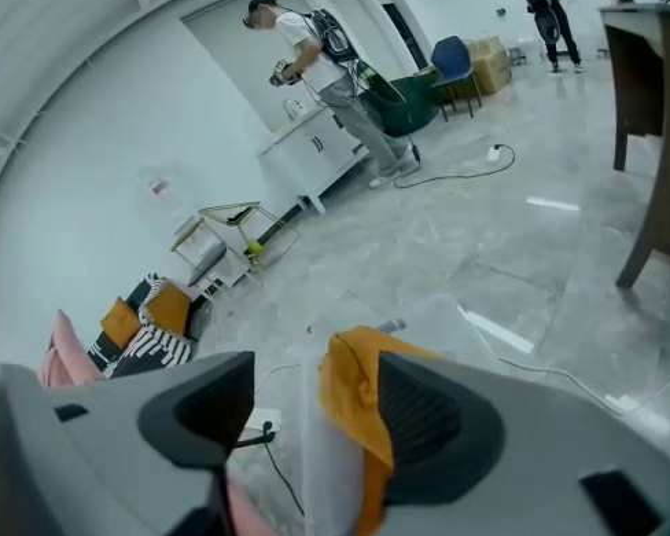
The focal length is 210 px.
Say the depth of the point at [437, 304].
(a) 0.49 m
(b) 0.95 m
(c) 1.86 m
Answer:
a
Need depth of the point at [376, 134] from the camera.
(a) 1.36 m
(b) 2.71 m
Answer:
a
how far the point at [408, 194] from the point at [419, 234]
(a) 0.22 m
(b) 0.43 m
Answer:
b
